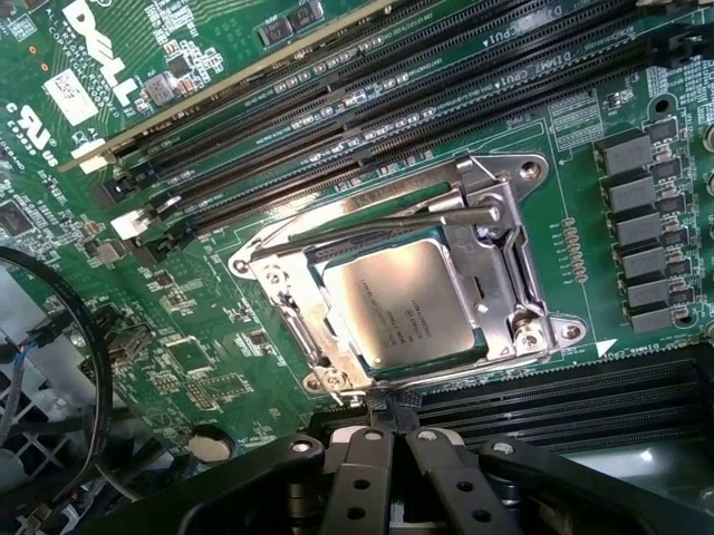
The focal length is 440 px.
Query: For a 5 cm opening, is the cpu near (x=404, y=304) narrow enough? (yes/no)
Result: Yes
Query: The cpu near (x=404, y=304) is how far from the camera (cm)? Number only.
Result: 13.8
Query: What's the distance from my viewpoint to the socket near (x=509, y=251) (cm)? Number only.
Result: 12.6
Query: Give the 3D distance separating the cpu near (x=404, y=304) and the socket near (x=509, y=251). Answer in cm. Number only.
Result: 3.5
